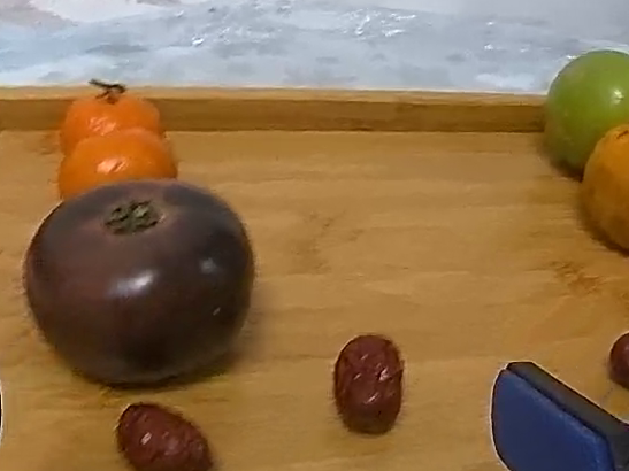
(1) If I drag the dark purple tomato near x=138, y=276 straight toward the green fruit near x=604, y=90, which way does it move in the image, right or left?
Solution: Right
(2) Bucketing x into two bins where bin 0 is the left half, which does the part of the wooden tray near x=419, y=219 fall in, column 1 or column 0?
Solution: Column 1
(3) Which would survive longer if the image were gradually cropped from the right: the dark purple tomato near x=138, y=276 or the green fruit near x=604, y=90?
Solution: The dark purple tomato
